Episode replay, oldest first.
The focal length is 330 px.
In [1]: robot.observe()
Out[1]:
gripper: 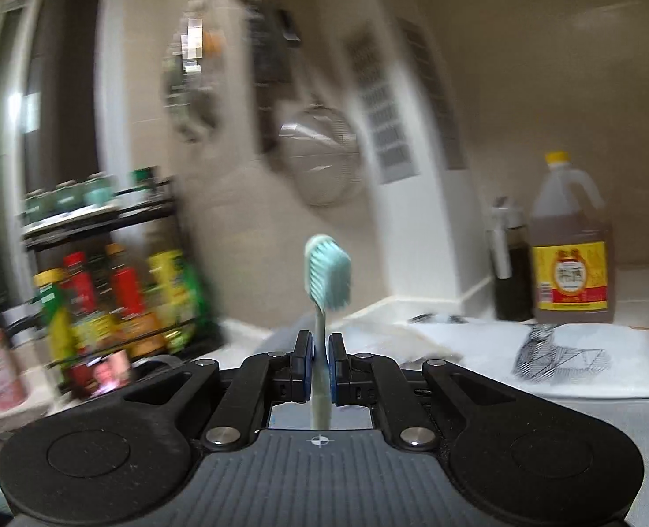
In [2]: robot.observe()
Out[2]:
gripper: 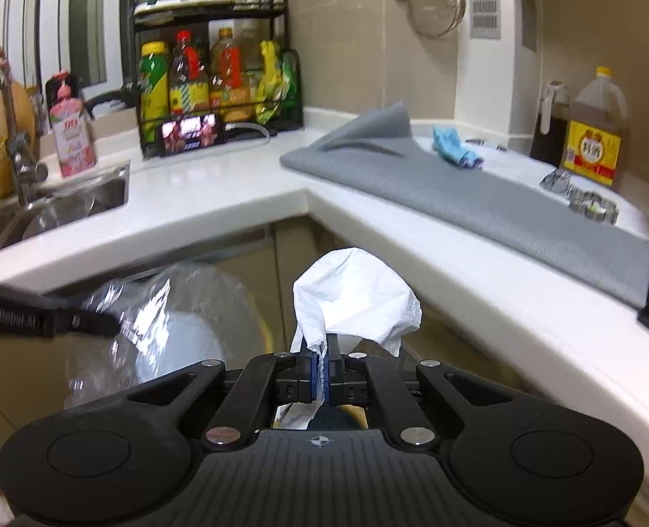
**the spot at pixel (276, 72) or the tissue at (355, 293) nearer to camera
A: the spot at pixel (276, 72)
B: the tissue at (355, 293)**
B

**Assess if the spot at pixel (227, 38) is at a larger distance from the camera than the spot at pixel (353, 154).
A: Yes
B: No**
A

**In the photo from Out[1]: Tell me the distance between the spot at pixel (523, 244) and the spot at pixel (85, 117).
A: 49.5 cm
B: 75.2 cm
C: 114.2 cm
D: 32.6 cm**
C

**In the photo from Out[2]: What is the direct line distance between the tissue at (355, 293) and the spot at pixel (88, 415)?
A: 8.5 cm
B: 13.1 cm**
B

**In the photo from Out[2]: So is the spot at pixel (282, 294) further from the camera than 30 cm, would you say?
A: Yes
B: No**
A

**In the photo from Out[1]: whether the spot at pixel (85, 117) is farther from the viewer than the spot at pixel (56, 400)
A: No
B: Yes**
B

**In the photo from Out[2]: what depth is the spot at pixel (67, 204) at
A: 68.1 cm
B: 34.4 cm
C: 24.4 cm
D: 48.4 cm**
D

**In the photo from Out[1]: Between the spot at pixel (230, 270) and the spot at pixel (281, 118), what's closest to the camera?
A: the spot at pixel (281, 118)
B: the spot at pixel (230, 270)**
A

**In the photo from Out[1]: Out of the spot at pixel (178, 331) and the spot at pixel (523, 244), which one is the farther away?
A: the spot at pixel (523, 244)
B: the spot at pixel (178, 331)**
B

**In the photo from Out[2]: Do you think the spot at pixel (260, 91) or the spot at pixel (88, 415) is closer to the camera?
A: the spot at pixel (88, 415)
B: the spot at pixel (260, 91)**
A

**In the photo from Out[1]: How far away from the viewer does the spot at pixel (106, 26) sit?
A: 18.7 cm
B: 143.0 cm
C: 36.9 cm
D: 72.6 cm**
D

